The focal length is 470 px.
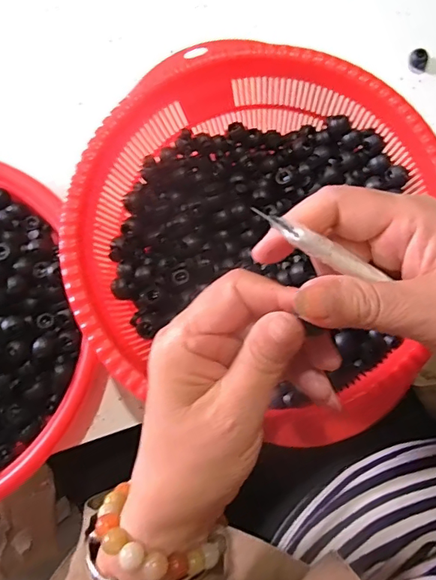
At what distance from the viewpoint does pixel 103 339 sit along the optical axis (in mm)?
279

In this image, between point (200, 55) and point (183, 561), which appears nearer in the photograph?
point (183, 561)

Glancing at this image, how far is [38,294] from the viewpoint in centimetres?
35.0

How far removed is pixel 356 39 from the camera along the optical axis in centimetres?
37.9

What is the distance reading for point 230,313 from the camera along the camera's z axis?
20.2 centimetres

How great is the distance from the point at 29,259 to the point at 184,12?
24.1 centimetres

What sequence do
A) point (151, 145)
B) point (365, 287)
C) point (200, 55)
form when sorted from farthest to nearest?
point (151, 145) → point (200, 55) → point (365, 287)

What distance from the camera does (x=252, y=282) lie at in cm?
20.1

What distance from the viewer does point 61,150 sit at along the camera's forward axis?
39.0 centimetres

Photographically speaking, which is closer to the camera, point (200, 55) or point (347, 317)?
point (347, 317)

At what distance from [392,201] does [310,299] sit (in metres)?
0.058

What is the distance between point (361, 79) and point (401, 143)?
4.9 cm

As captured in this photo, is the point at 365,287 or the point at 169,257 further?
the point at 169,257

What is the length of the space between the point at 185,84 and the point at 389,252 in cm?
18.1

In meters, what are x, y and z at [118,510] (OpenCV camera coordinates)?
(-0.043, 0.098, 0.227)

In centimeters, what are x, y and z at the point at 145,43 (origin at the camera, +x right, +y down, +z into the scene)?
(-6.1, -21.0, 39.1)

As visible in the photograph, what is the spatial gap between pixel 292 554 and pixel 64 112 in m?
0.371

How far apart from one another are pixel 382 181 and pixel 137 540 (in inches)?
9.56

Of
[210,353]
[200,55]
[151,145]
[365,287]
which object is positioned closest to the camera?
[365,287]

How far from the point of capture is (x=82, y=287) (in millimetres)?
286

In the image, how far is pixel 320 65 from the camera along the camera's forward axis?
11.22 inches

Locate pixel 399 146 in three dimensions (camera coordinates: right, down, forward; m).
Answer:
(0.120, -0.095, 0.295)

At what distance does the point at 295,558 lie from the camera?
12.14 inches
